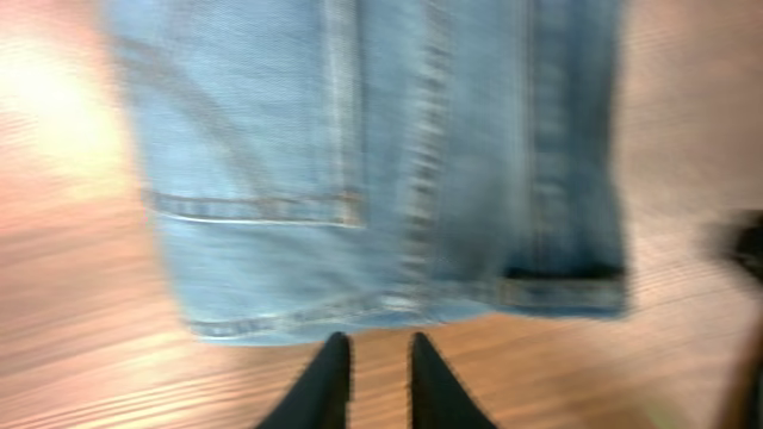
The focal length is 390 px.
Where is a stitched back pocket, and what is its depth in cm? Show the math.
Location: (242, 73)
Edge pixels: (130, 112), (358, 112)
Apparent size = 358 − 130 = 228 px
True size ≈ 11.4 cm
Distance = focal length × true size / apparent size = 390 × 11.4 / 228 = 19.5 cm
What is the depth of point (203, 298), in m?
0.230
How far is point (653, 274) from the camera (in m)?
0.279
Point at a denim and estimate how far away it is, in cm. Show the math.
Location: (372, 132)
Edge pixels: (146, 173), (610, 165)
Apparent size = √((610 − 146)² + (173 − 165)²) = 464 px
True size ≈ 27.1 cm
Distance = focal length × true size / apparent size = 390 × 27.1 / 464 = 22.8 cm
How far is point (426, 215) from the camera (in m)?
0.235
